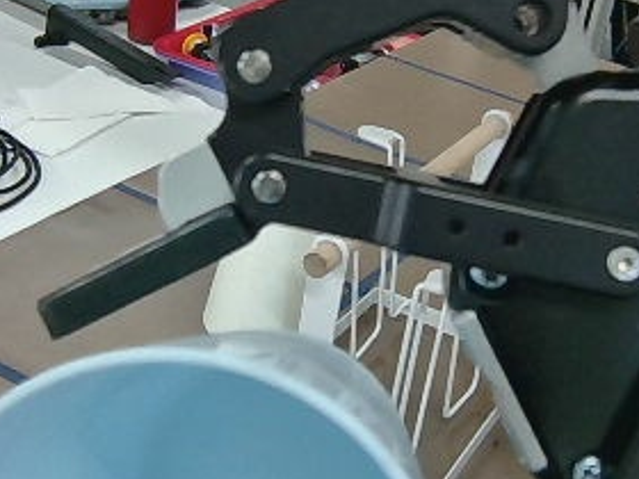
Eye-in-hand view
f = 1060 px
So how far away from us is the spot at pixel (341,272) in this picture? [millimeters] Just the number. 510
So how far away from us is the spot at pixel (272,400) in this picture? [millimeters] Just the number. 203
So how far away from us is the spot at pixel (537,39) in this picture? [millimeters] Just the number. 168
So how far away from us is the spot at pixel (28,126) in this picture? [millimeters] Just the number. 1134
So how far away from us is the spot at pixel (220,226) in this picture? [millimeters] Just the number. 168
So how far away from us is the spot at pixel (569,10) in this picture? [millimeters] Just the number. 170
